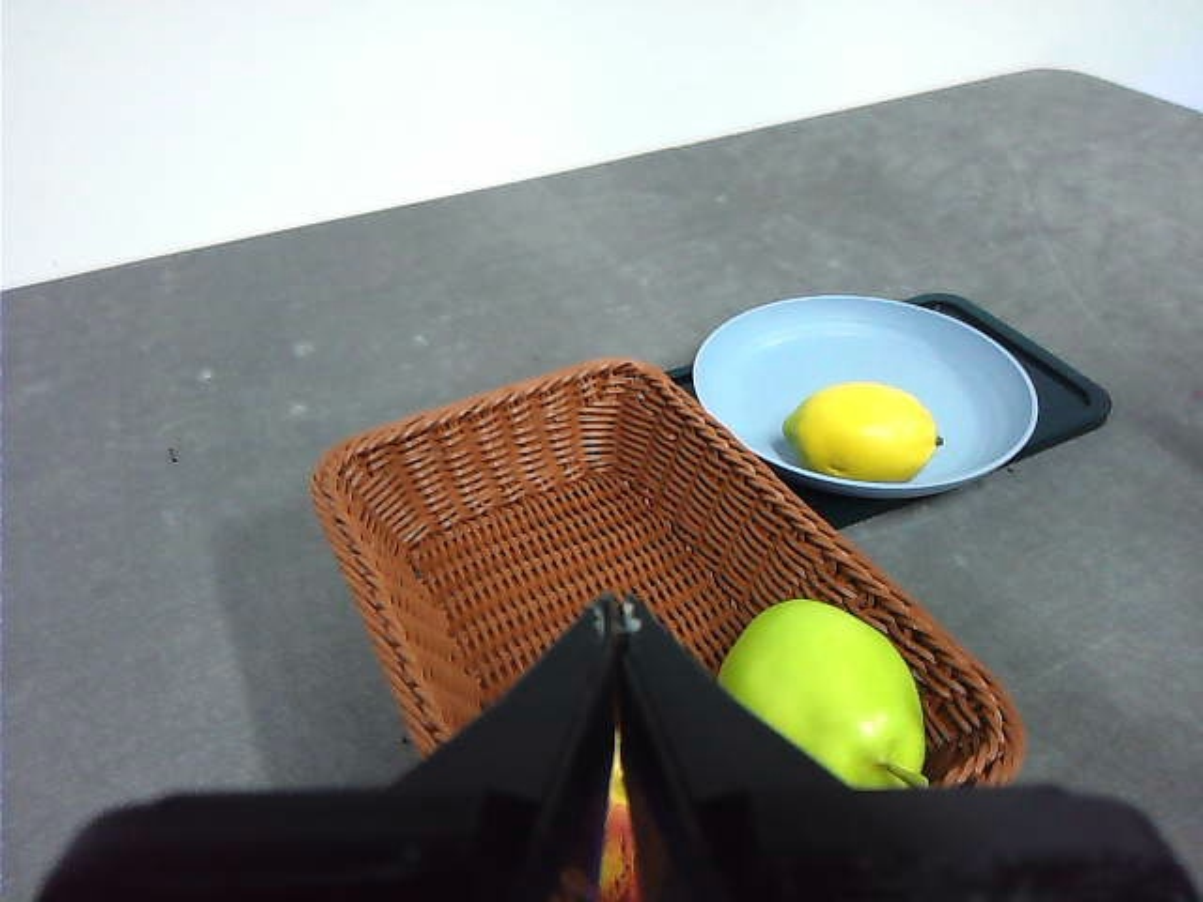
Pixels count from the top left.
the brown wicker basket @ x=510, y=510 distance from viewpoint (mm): 467
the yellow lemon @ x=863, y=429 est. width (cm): 5.5
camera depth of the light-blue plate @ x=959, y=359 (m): 0.562
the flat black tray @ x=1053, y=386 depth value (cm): 56.1
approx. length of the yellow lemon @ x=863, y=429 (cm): 8.0
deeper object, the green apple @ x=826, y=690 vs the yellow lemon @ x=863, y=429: yellow lemon
